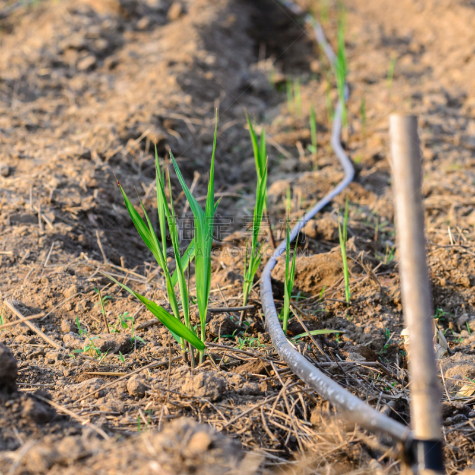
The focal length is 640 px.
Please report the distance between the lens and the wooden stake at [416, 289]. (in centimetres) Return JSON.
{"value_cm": 57.8}
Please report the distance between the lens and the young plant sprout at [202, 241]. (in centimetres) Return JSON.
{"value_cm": 72.6}
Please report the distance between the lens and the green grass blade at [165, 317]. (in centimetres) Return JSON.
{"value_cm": 71.0}
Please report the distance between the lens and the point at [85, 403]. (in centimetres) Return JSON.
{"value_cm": 69.9}
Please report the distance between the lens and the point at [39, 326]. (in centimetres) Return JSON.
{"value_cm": 85.0}
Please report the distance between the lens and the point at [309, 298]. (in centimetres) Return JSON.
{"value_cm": 91.9}
